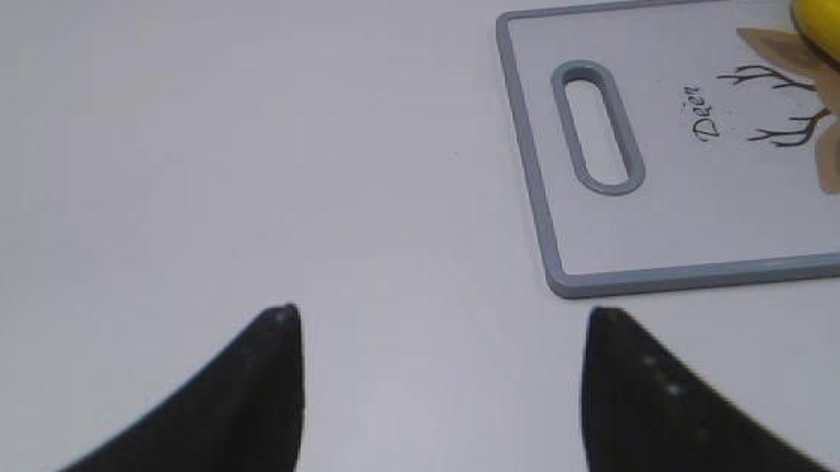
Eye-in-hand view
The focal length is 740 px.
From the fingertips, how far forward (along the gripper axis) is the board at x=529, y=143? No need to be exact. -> 12 in.
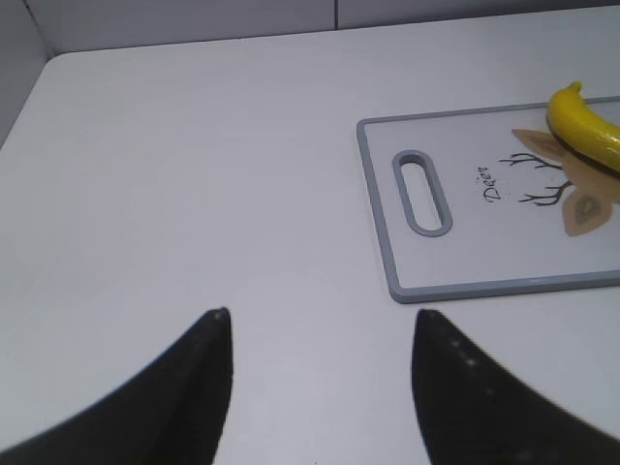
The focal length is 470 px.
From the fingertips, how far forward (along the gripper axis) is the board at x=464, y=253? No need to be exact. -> 10 in.
